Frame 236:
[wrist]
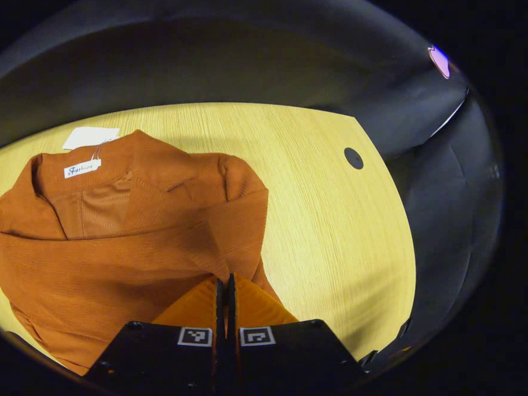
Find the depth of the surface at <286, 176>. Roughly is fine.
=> From the viewpoint of this photo, the surface at <286, 176> is 262 mm away.
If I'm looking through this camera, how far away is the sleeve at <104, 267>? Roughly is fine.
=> From the lens, the sleeve at <104, 267> is about 125 mm away.
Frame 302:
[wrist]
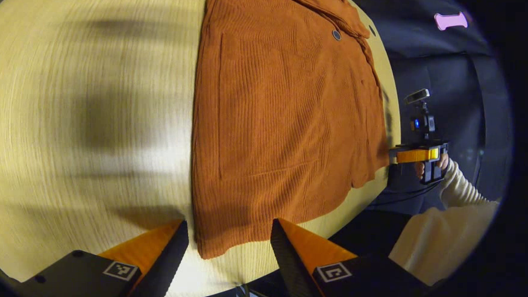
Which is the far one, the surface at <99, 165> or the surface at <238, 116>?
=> As for the surface at <99, 165> and the surface at <238, 116>, the farther away is the surface at <238, 116>.
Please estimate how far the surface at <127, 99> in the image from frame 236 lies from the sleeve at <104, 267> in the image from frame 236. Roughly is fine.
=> Between the surface at <127, 99> in the image from frame 236 and the sleeve at <104, 267> in the image from frame 236, the distance is 250 mm.
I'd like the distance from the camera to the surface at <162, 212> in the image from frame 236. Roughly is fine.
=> Seen from the camera, the surface at <162, 212> in the image from frame 236 lies at a depth of 166 mm.
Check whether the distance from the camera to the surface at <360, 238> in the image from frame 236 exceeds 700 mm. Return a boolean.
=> false
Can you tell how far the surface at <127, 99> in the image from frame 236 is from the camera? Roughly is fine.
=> In camera coordinates, the surface at <127, 99> in the image from frame 236 has a depth of 182 mm.
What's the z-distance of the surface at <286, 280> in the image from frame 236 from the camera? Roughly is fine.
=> The camera sees the surface at <286, 280> in the image from frame 236 at a depth of 211 mm.
